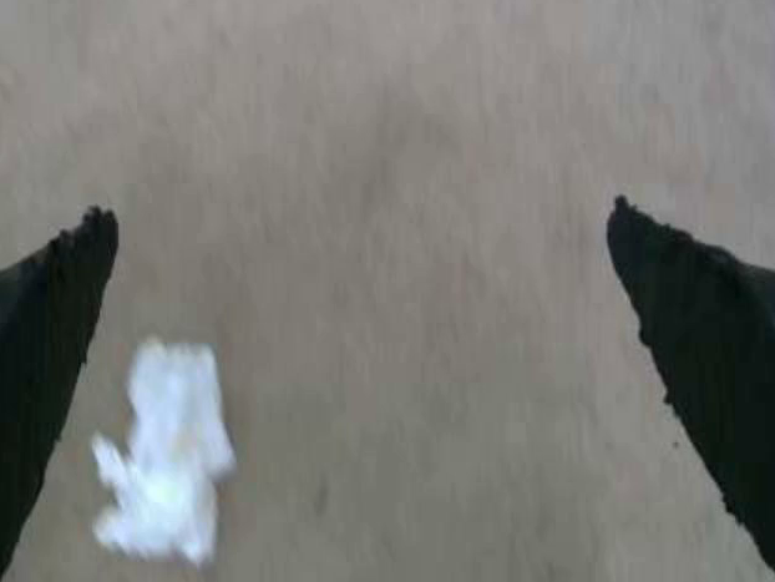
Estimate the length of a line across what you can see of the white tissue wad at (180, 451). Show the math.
Actual size: about 10.2 cm
Opposite edges: (93, 437), (234, 460)
Apparent size = sqrt((234 - 93)^2 + (460 - 437)^2) = 143 px
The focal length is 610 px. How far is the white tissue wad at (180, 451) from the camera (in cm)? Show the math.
Distance = focal length * actual size / apparent size = 610 * 10.2 / 143 = 43.5 cm
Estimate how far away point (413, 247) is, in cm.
49.7
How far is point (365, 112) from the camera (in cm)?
56.8
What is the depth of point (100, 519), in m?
0.405
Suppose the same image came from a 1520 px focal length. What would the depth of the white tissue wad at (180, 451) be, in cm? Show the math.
Distance = focal length * actual size / apparent size = 1520 * 10.2 / 143 = 108.4 cm
